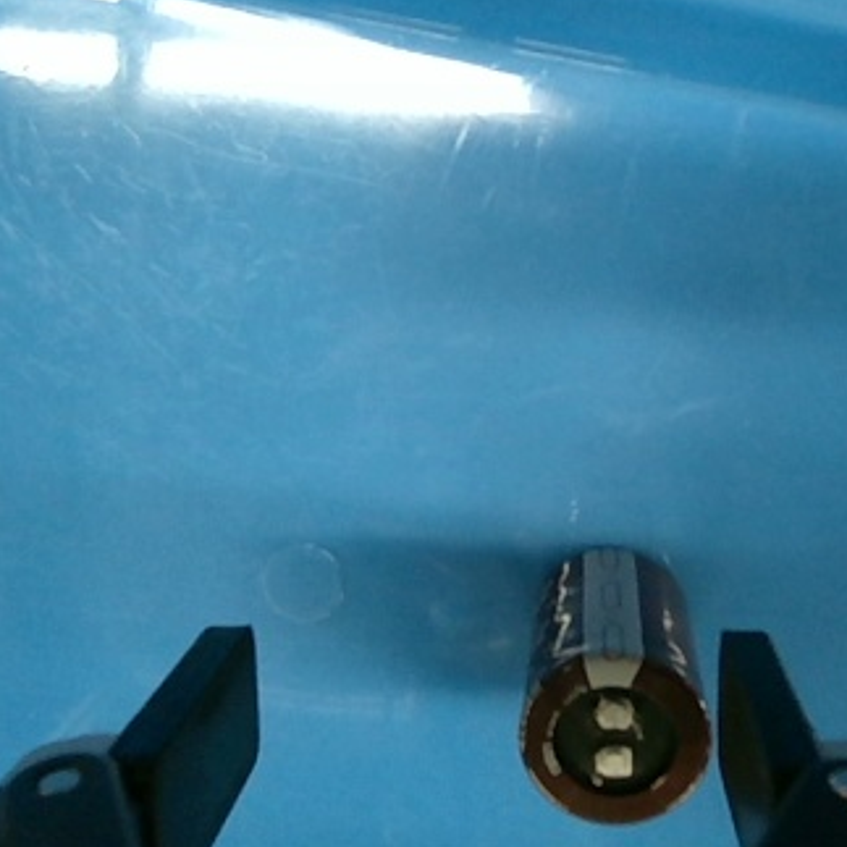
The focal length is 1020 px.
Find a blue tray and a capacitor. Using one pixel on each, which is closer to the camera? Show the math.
Blue tray: pixel (287, 232), depth ≈ 18.7 cm
Capacitor: pixel (612, 732), depth ≈ 14.8 cm
Compare the depths: 14.8 < 18.7
Closer: capacitor
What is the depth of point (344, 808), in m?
0.21
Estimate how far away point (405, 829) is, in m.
0.21
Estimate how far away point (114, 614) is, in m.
0.20
